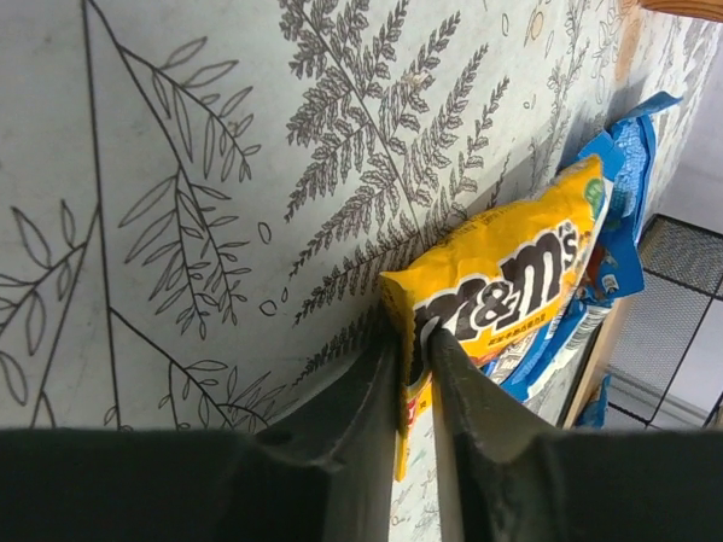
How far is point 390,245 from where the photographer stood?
0.431ft

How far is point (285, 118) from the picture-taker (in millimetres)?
88

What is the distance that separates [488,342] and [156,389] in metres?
0.099

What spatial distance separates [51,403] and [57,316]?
13 mm

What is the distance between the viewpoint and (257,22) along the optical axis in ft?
0.252

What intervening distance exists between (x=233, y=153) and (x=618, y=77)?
223 millimetres

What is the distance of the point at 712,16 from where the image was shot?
7.89 inches

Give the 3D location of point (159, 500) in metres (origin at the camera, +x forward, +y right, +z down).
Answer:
(0.032, -0.012, 0.014)

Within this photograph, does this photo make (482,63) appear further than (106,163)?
Yes

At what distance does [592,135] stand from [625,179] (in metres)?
0.038

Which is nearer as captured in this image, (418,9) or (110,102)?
(110,102)

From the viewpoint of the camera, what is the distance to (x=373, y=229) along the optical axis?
0.122m

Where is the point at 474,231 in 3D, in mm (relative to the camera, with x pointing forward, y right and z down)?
(150, 33, -12)

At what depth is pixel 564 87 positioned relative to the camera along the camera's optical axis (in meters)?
0.184

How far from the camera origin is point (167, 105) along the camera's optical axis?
0.071 metres

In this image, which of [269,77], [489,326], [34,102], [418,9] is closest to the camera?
[34,102]

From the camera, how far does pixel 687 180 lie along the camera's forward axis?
0.623 meters

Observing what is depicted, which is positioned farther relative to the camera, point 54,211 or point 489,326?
point 489,326

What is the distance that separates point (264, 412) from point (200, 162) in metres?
0.061

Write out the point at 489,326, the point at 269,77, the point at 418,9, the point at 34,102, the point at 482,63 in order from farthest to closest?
the point at 489,326 → the point at 482,63 → the point at 418,9 → the point at 269,77 → the point at 34,102

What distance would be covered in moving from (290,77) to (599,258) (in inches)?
8.55

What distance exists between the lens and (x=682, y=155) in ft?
1.993

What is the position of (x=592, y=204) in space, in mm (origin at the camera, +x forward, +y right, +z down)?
(186, 86, -25)
